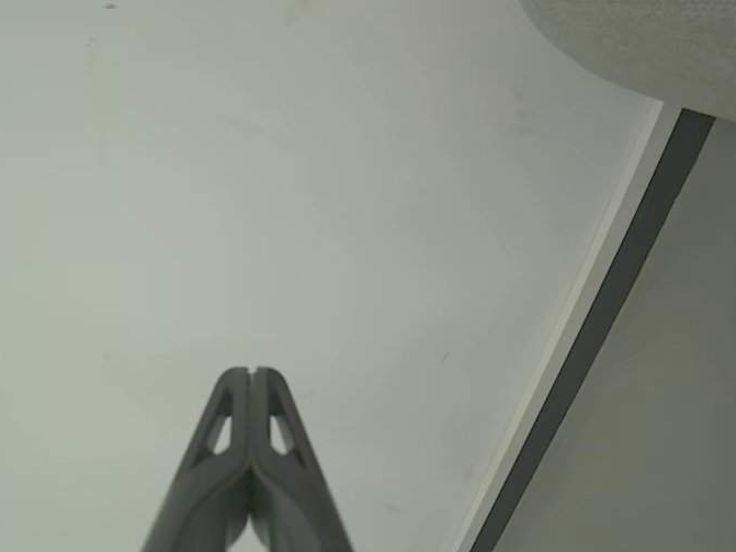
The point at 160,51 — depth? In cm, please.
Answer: approximately 47.7 cm
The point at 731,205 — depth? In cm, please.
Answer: approximately 60.9 cm
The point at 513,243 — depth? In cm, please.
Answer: approximately 65.3 cm
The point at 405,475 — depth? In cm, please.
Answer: approximately 78.5 cm
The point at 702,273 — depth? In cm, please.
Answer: approximately 62.9 cm
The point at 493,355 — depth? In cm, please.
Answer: approximately 71.9 cm
